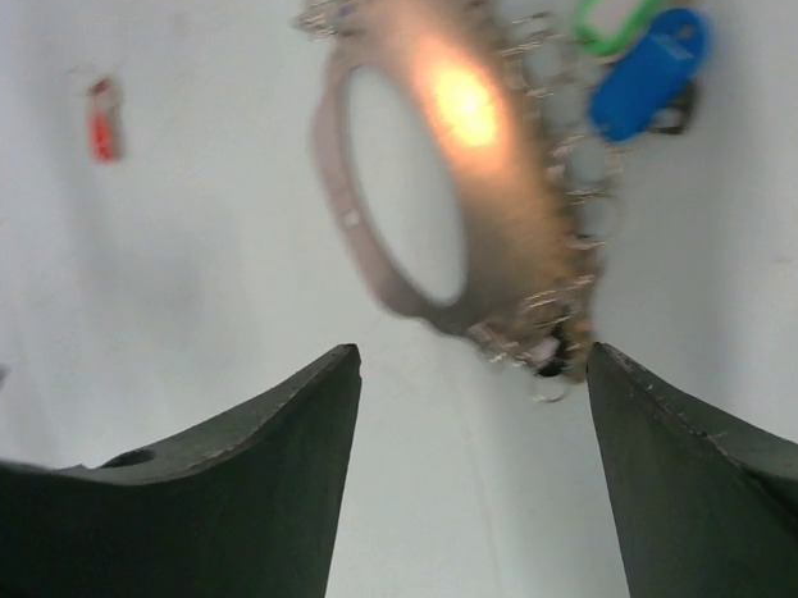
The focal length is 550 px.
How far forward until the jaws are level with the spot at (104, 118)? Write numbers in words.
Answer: twenty-two centimetres
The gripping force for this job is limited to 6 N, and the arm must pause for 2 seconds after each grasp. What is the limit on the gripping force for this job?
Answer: 6 N
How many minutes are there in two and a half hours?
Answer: There are 150 minutes in two and a half hours.
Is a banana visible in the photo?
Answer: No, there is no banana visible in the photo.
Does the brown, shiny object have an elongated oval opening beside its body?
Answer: Yes, the brown, shiny object has an elongated oval opening.
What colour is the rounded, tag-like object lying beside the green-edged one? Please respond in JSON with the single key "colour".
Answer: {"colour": "blue"}
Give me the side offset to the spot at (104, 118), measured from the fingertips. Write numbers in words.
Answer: left: twenty-three centimetres
